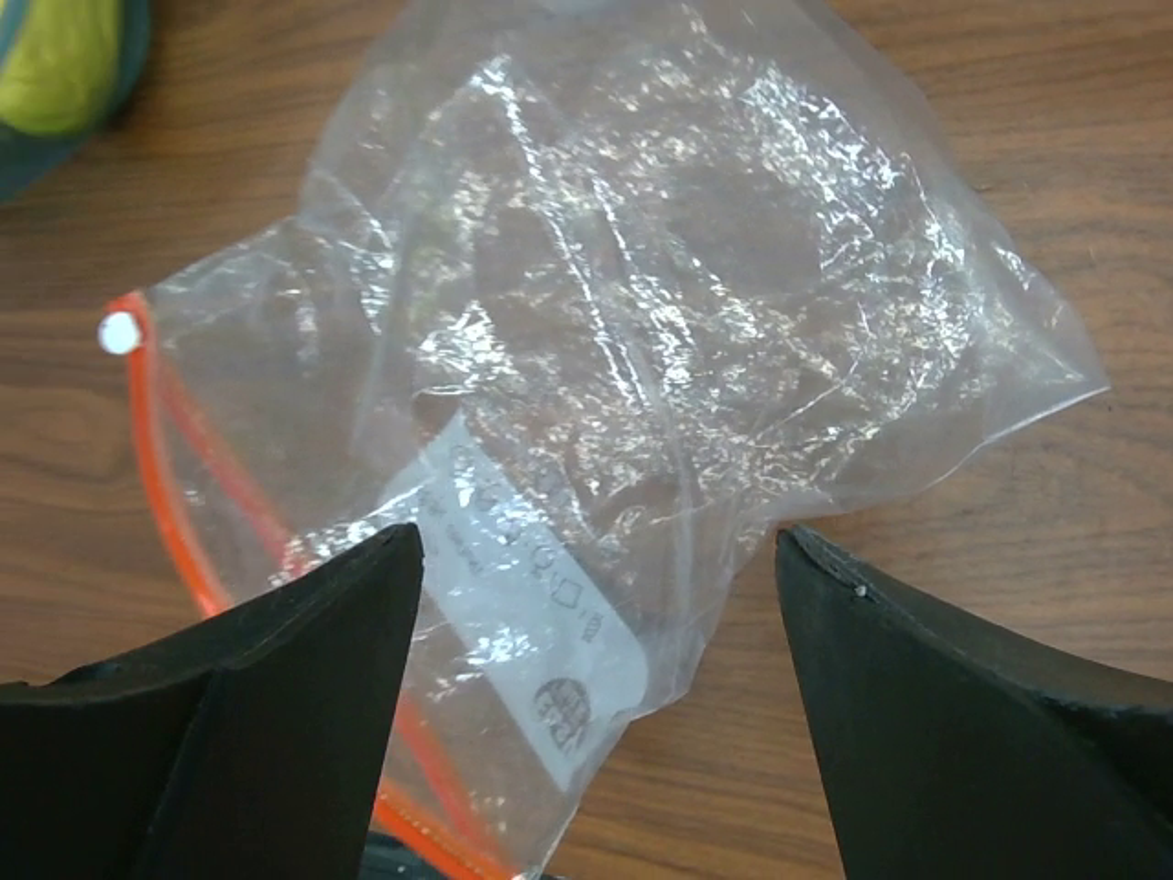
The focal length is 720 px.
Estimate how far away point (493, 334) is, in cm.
28.2
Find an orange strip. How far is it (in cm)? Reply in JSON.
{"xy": [396, 814], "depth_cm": 22.4}
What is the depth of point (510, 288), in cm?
27.8
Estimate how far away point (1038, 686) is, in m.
0.070
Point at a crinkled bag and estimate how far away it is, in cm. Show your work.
Pixel: (636, 283)
Opposite edges: (345, 101), (739, 565)
Span in pixels = √((739 − 345)² + (565 − 101)²) = 609 px
Real span ≈ 24.4 cm
Distance from the camera = focal length × real span / span in pixels = 720 × 24.4 / 609 = 28.8 cm
